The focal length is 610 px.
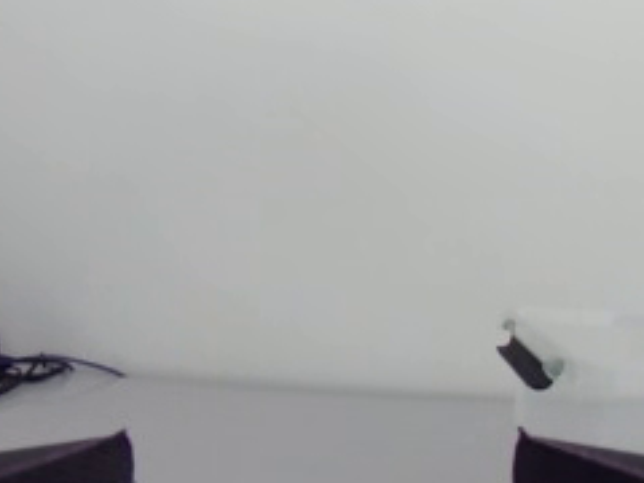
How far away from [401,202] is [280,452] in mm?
354

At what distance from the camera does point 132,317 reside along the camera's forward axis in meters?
0.813

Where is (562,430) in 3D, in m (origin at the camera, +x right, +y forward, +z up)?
(0.136, 0.313, -0.105)

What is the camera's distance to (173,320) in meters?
0.809

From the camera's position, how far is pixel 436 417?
27.79 inches

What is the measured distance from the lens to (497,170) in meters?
0.764

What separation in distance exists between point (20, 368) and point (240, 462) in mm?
409

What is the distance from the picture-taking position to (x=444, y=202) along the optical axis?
30.41 inches

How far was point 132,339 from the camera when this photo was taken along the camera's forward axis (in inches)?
32.08

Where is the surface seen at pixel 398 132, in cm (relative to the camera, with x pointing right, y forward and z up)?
(9.8, 77.0, 14.0)

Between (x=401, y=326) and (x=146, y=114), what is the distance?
0.445 m

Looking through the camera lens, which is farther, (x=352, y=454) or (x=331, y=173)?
(x=331, y=173)

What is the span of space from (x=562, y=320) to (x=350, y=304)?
364mm

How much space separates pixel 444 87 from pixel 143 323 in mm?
514

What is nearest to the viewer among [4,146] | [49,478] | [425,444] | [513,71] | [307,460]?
[49,478]

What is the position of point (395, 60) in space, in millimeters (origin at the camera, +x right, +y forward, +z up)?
(95, 763, 236)

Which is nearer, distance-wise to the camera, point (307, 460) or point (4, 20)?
point (307, 460)

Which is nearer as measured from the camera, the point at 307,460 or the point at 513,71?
the point at 307,460

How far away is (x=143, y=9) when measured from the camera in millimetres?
779

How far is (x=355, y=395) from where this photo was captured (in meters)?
0.778

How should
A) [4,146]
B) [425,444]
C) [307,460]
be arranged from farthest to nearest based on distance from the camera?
[4,146] → [425,444] → [307,460]

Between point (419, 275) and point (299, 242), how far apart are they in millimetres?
162

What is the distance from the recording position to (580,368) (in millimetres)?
298
